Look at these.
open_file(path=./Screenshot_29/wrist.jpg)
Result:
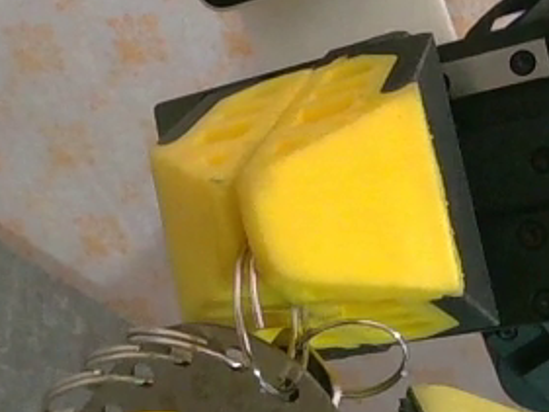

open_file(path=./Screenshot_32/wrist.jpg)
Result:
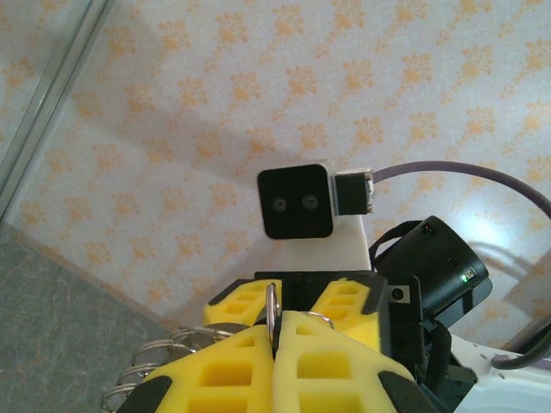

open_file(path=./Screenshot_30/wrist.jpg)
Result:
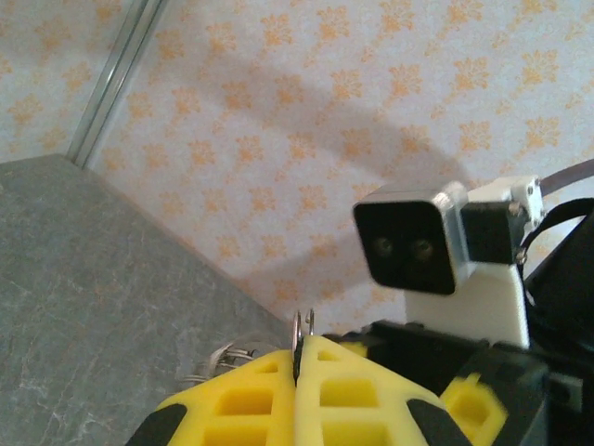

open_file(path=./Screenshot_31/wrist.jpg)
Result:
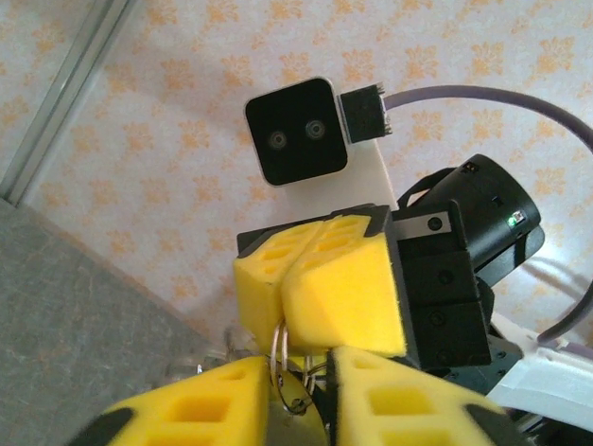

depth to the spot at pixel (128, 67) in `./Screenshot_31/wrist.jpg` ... 59 centimeters
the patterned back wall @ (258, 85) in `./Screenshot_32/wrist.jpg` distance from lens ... 58 centimeters
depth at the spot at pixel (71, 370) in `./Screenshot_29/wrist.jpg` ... 65 centimeters
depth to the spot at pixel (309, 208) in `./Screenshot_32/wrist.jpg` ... 19 centimeters
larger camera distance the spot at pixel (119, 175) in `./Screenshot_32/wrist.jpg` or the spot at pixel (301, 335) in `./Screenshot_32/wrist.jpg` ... the spot at pixel (119, 175) in `./Screenshot_32/wrist.jpg`
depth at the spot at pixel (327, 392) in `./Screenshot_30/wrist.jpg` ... 7 centimeters
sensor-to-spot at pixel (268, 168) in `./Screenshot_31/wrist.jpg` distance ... 17 centimeters
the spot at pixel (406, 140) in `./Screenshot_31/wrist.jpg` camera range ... 60 centimeters
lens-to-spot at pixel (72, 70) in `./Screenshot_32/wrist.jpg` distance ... 57 centimeters
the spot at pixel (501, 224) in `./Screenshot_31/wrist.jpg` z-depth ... 21 centimeters
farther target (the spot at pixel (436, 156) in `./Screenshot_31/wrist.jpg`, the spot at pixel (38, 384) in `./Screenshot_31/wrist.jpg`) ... the spot at pixel (436, 156) in `./Screenshot_31/wrist.jpg`
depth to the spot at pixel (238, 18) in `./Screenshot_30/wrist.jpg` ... 59 centimeters
